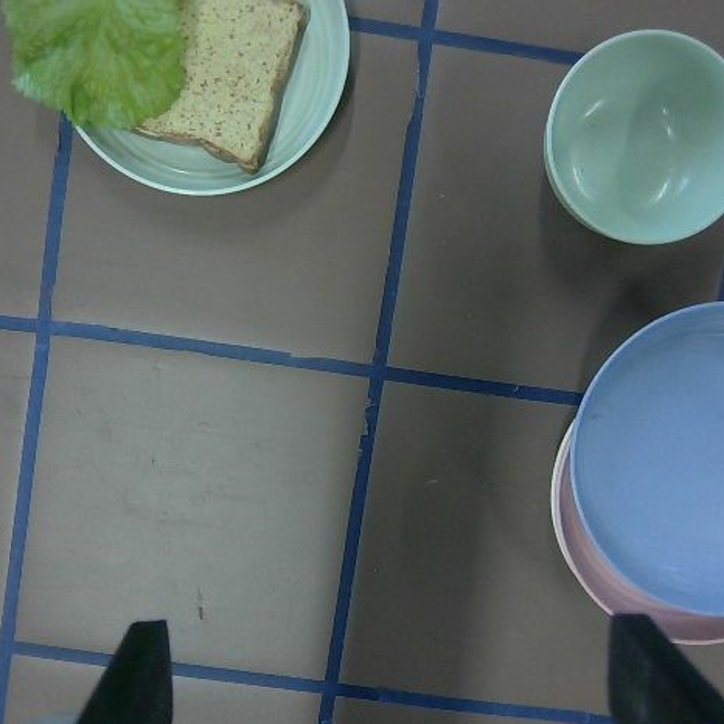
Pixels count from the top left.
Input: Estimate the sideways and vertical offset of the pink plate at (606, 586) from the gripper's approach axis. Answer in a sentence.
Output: Move the gripper 18.9 centimetres right and 13.4 centimetres down.
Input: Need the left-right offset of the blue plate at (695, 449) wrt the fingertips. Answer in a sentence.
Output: It's 25.5 centimetres right.
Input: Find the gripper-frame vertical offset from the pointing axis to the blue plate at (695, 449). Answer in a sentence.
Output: Move 3.5 centimetres down.
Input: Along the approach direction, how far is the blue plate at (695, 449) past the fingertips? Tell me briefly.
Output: 36.1 centimetres.
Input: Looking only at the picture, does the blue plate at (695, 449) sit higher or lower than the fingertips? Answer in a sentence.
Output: In the picture, the blue plate at (695, 449) appears higher than the fingertips.
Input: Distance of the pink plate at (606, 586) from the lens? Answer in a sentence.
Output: It's about 52.2 centimetres away.
